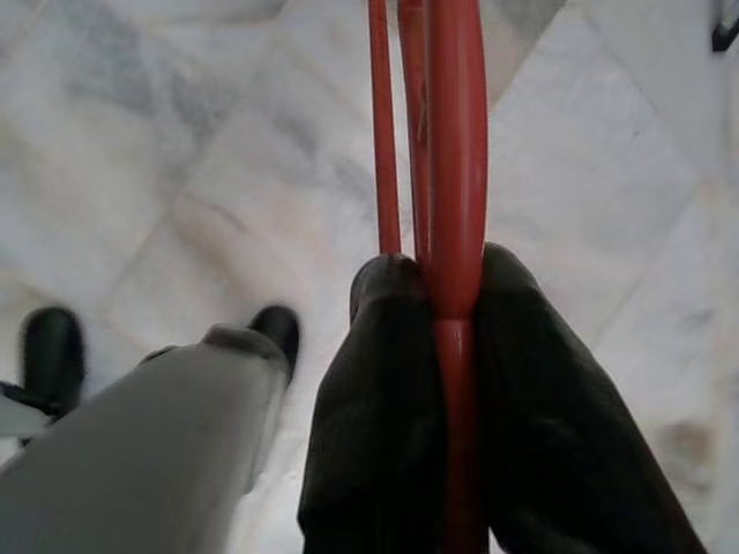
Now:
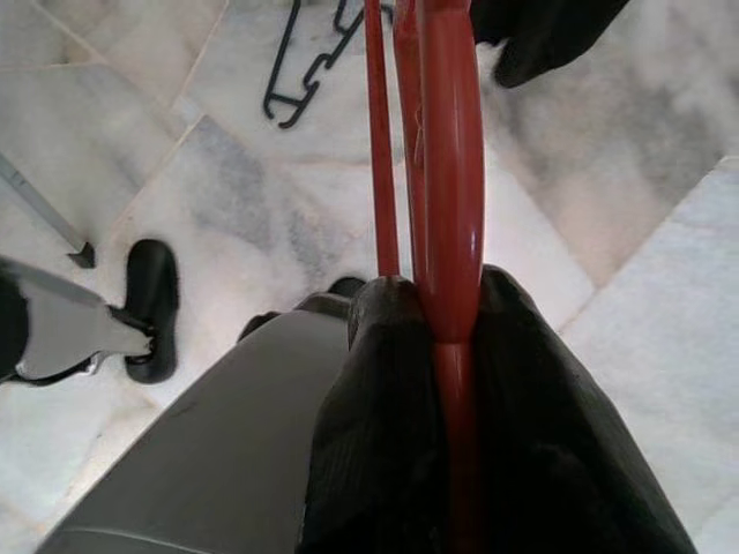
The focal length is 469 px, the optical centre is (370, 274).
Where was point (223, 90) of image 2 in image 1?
out of view
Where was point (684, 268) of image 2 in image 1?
[549, 98]
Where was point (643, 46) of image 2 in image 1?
out of view
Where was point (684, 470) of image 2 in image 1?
[580, 284]
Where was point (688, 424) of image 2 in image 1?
[577, 240]
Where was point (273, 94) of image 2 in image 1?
out of view
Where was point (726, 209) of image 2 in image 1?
[575, 44]
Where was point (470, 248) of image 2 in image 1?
on the gripper
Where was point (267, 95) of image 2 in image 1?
out of view
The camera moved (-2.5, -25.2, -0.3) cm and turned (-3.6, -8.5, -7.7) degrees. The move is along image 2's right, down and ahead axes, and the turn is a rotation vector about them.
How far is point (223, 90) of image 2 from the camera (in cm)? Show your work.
Match in image 1: out of view, so can't triangulate
Depth by eye ≈ 62.7 cm
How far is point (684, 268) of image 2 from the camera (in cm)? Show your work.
Match in image 1: (549, 98)
Lens distortion: small
Corrected for the turn = (549, 98) rotated by (3.6, 8.5, 7.7) degrees = (667, 82)
Disparity in y = 82 - 268 = -186 px
Pixels from centre = 82 - 274 = -192 px
Depth = (focal length × move down - pixels from centre × move ahead) / disparity = (469 × (-25.2) - (-192) × (-0.3)) / (-186) = (-11818.8 - 57.6) / (-186) = -11876.4 / (-186) = 63.9 cm
